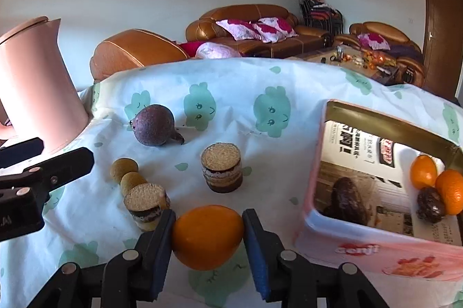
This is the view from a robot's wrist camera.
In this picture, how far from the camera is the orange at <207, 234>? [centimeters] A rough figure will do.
10 cm
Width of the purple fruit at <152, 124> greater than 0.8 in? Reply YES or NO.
YES
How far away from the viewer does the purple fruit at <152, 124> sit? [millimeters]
216 mm
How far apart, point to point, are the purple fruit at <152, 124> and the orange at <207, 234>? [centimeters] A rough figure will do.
15 cm
